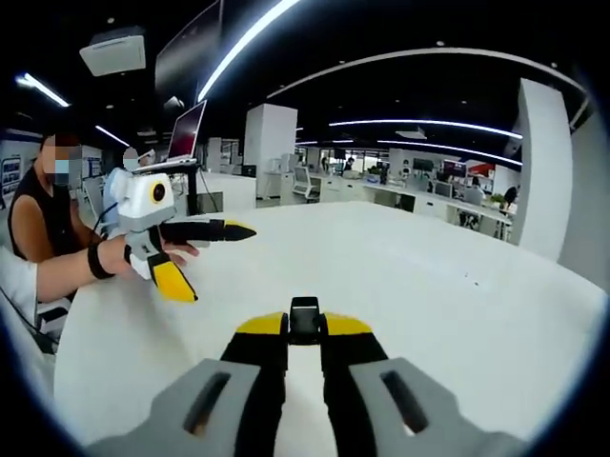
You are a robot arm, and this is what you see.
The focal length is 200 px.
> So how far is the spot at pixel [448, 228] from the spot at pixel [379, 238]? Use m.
about 0.429 metres
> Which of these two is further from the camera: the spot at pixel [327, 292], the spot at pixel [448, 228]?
the spot at pixel [448, 228]
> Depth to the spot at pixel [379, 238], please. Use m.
about 0.506 metres
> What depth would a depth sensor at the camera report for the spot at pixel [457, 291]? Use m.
about 0.258 metres
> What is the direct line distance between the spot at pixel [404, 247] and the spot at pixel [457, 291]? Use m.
about 0.208 metres
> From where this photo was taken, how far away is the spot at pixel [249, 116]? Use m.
about 4.888 metres
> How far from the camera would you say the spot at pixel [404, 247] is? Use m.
about 0.456 metres
